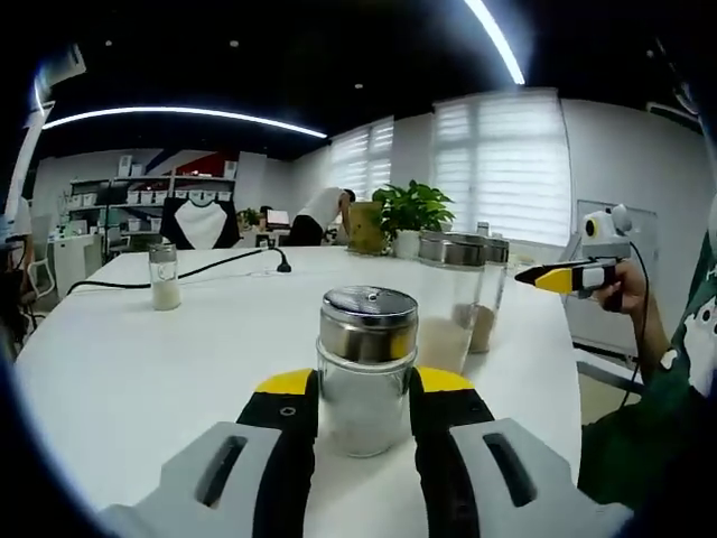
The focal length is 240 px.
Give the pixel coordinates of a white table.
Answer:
(134, 370)

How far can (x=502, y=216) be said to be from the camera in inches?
83.46

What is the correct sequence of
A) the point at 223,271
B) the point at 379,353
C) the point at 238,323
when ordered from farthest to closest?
the point at 223,271
the point at 238,323
the point at 379,353

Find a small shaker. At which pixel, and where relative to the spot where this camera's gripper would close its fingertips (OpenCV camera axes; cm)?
(165, 277), offset (-26.8, -3.6, 10.8)

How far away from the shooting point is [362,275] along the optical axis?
61.0cm

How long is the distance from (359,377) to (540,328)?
0.334m

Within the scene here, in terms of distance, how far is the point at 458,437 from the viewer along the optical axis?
55mm

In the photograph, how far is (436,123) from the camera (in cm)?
252.5

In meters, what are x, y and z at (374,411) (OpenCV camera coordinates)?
(0.004, 0.068, 0.096)

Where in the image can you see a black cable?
[283,267]

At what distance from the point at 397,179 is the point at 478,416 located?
3211 mm

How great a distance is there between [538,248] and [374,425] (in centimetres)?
243.8

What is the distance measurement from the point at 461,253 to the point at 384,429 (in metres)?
0.123

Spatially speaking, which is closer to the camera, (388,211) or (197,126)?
(388,211)

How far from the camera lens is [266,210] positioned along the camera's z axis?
3556mm

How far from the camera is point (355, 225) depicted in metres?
1.110

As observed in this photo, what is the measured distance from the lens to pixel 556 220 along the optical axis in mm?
1695

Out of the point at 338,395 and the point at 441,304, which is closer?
the point at 338,395

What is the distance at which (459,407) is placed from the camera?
0.073m

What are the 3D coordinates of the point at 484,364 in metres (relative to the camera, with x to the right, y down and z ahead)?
(0.116, 0.097, 0.198)
